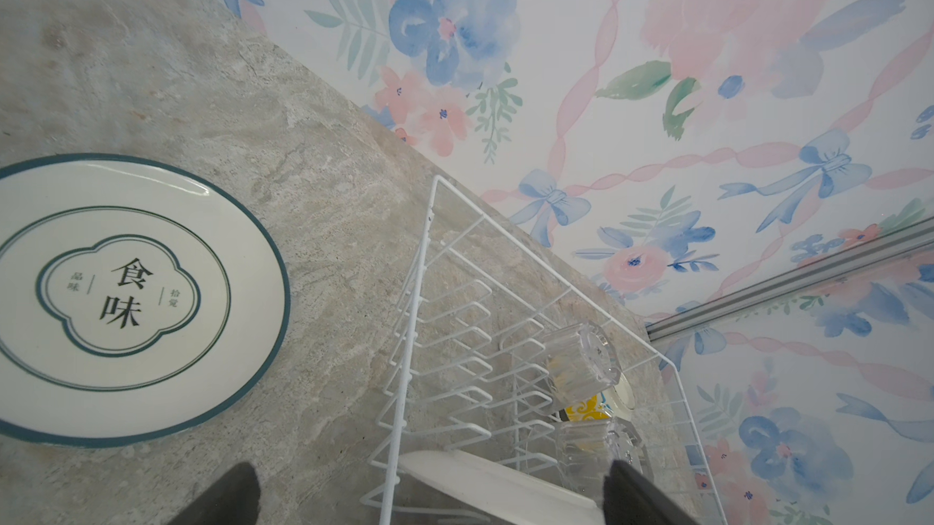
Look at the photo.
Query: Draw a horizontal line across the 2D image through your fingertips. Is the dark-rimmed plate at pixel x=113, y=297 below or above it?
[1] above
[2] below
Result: 1
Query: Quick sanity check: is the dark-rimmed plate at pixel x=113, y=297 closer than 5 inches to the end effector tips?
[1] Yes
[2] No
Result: 2
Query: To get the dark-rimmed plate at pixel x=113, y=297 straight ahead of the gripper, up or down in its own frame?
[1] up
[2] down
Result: 2
